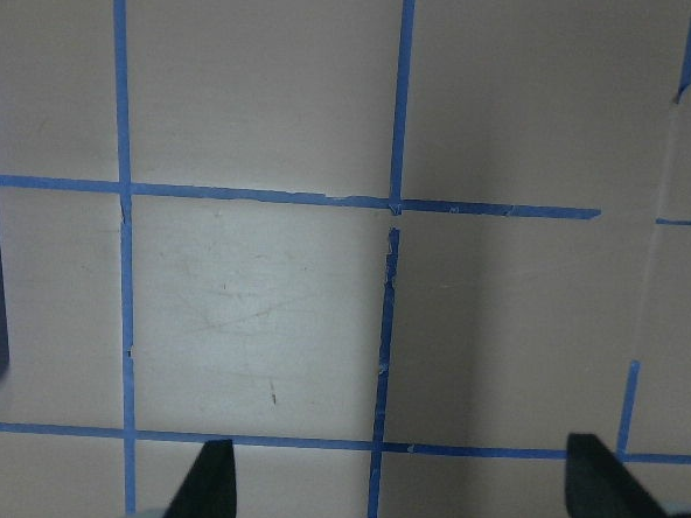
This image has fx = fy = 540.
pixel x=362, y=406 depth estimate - 0.524 m
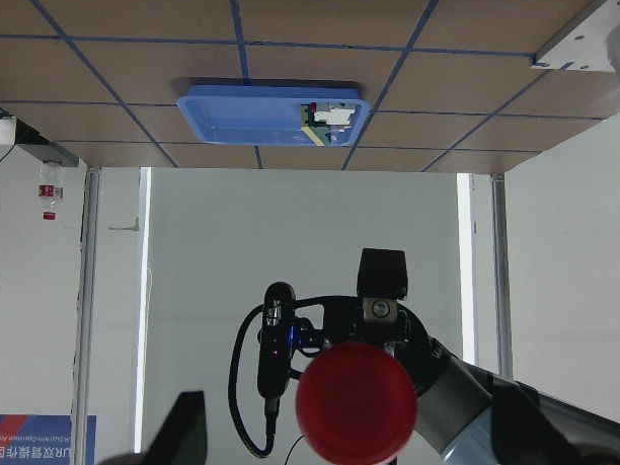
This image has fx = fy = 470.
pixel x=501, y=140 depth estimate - 1.097 m
